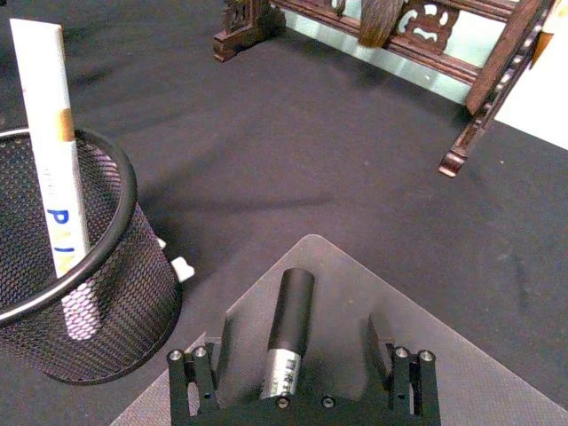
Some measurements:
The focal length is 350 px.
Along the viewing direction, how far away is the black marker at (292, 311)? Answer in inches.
Around 7.3 in.
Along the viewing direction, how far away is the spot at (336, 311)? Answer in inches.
Around 8.0 in.
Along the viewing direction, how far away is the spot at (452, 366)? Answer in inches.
Around 7.3 in.
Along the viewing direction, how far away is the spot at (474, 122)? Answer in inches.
Around 9.9 in.
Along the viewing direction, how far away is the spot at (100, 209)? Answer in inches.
Around 7.3 in.
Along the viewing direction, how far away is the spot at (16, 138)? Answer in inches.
Around 5.6 in.
